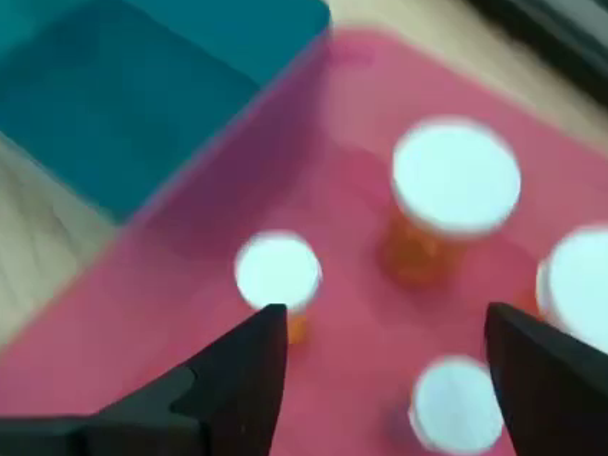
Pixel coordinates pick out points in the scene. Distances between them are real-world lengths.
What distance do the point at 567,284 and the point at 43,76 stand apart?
0.28 meters

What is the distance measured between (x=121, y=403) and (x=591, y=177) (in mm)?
196

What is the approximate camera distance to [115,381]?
0.20 meters

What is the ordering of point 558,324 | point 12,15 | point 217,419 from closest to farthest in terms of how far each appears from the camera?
1. point 217,419
2. point 558,324
3. point 12,15

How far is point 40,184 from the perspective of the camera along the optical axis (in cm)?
23.9

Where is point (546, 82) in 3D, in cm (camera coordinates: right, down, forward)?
(15.5, -9.2, 28.6)

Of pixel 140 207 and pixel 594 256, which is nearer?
pixel 594 256

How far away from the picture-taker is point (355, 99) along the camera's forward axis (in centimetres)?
23.9

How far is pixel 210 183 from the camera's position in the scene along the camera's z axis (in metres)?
0.19

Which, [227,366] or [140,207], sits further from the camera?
[140,207]

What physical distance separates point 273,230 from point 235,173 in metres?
0.04

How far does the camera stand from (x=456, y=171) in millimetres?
172

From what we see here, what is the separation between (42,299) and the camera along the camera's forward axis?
0.21 meters

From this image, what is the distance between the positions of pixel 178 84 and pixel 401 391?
8.03 inches

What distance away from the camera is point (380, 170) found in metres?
0.25

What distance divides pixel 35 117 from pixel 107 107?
0.04 meters

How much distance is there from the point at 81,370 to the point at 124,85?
160mm

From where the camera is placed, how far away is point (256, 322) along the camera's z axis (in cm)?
9.1

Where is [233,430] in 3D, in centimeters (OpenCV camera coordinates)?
(-1.0, 3.0, 6.8)

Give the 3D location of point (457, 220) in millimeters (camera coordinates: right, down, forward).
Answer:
(55, -3, 162)

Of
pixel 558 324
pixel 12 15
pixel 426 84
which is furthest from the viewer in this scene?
pixel 12 15

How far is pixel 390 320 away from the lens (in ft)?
0.70

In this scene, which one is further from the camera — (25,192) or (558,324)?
(25,192)
